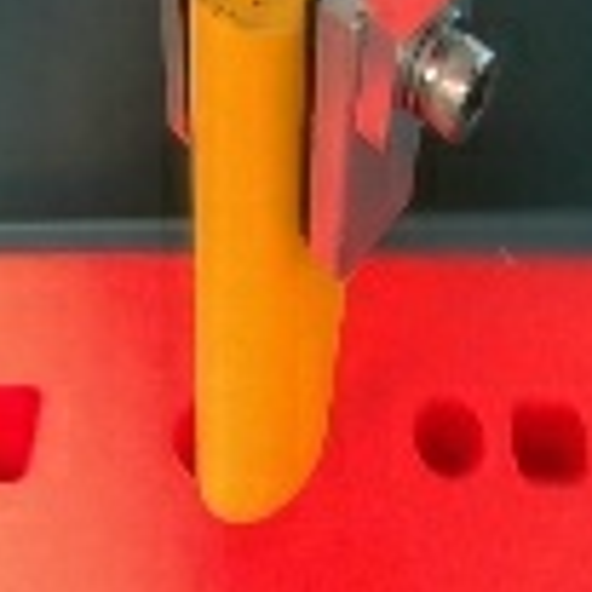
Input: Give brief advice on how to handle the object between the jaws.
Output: Grip firmly and keep it upright.
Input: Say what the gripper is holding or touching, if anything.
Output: The gripper is holding an orange-yellow peg with a rounded end.
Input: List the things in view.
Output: Orange-yellow peg, gripper jaws, metal screw, red board with holes.
Input: The spot at pixel (244, 83) or the spot at pixel (502, 422): which one is nearer the camera?
Output: spot at pixel (244, 83)
Input: How far back from the lens is the spot at pixel (267, 140)? (in metres) Digits only.
Output: 0.134
Input: In this picture, how far from the camera is the peg at pixel (267, 209)? (in metres) Digits only.
Output: 0.141
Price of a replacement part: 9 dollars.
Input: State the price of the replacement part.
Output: 9 dollars
Input: Please tell me the depth of the spot at pixel (479, 14) as seen from the camera. (in metres) Digits only.
Output: 0.308
